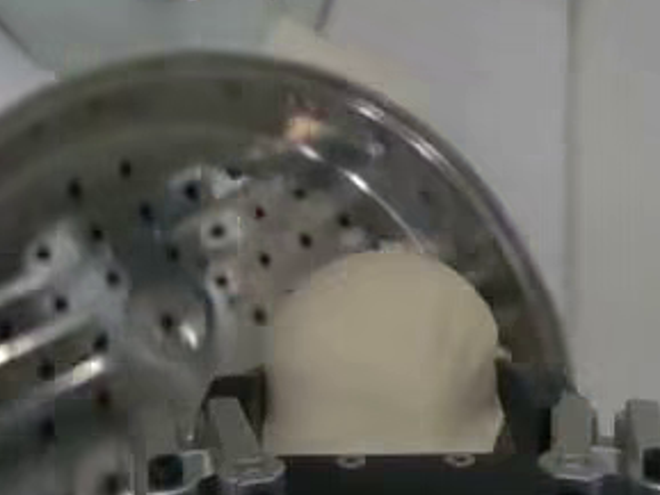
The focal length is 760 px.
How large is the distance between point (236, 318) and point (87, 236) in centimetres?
7.8

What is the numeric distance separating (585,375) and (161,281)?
1.265ft

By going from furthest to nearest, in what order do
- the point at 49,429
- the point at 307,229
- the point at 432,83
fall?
1. the point at 432,83
2. the point at 307,229
3. the point at 49,429

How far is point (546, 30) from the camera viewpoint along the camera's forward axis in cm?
68.2

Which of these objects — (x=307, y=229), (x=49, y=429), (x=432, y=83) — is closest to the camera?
(x=49, y=429)

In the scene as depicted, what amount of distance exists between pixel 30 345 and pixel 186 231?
85 millimetres

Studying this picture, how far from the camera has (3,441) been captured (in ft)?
1.038

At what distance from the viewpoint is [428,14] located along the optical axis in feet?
2.088

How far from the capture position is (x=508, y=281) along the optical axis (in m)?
0.362

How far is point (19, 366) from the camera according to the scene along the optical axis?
0.325 meters

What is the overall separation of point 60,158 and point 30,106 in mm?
63

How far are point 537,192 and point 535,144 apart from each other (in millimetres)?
44

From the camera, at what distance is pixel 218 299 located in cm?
36.0

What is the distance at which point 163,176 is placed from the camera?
0.364 meters

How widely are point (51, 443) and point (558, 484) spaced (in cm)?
23.6

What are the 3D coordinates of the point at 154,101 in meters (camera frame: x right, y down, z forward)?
(-0.078, -0.065, 0.335)

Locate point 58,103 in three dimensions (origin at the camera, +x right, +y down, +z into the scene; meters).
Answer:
(-0.104, -0.055, 0.290)

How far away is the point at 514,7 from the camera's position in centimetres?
67.5

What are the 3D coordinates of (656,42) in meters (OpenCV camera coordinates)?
(0.273, -0.171, 0.610)

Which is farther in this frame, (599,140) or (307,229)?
(599,140)

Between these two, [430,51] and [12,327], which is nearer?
[12,327]

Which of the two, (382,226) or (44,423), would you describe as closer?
(44,423)

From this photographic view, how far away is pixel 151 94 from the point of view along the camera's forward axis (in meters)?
0.326
